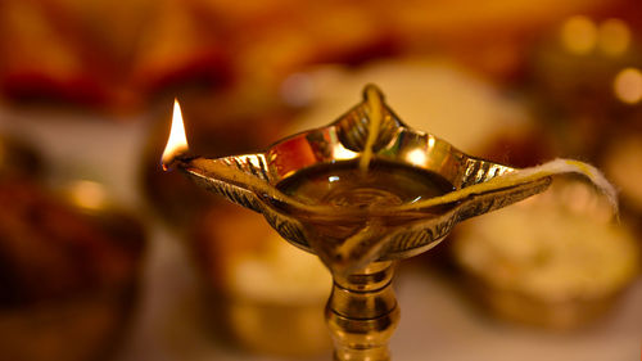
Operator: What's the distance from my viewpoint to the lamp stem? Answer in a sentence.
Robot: From the lens, the lamp stem is about 0.297 m away.
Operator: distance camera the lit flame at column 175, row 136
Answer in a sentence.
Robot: Seen from the camera, the lit flame at column 175, row 136 lies at a depth of 0.314 m.
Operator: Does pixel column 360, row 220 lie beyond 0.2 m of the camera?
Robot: Yep
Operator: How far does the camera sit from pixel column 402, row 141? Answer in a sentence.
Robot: From the lens, pixel column 402, row 141 is about 0.322 m away.
